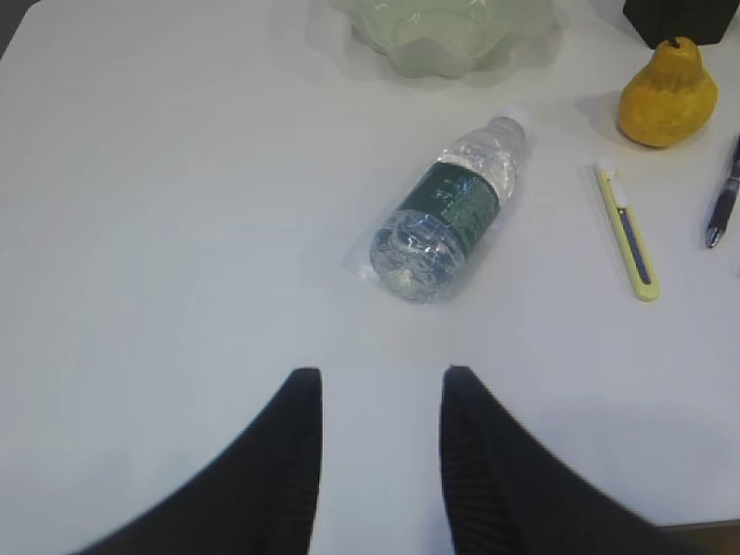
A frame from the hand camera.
(1) camera to the point at [69, 282] distance pls
Solution: 40.5 centimetres
(2) How much further away from here is the point at [120, 51] than the point at [556, 437]?
Solution: 23.4 centimetres
(3) What's the additional depth of the point at [44, 140] compared with the point at [627, 289]?
Solution: 9.8 centimetres
(4) Not the pixel distance, the real one: how far is the point at [627, 289] from the point at [44, 140]?
Solution: 48.4 centimetres
(5) I want to know how far the point at [709, 379] is from the camera.
Solution: 35.6 centimetres
(6) how far away is the point at [46, 111] from the camera in this shot
Solution: 51.6 centimetres
